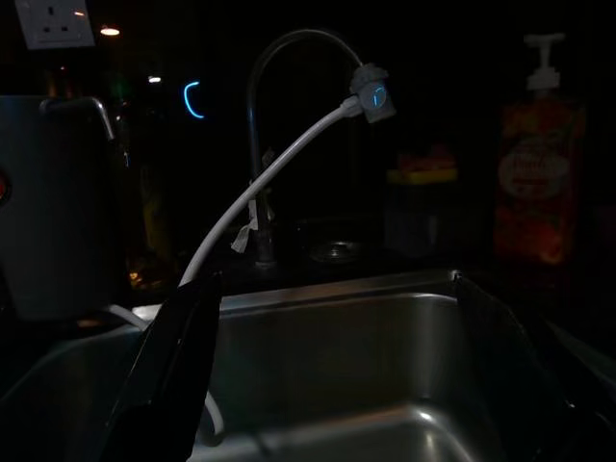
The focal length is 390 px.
The camera is separated from the spot at pixel <247, 228> by 0.50 m.
The distance of the spot at pixel <41, 21> from the spot at pixel <86, 272> is about 0.31 m.
From where the picture was taken, the spot at pixel <86, 272> is about 0.42 m away.
Looking through the camera, the spot at pixel <281, 423> is about 0.48 m away.
The actual distance between the spot at pixel <247, 228> and the spot at pixel <141, 307> is close to 0.16 m.
Measured from the camera, the spot at pixel <141, 307> is 0.46 m away.
In the real scene, the spot at pixel <254, 232> and the spot at pixel <281, 423> are separated by 0.24 m, point to point.
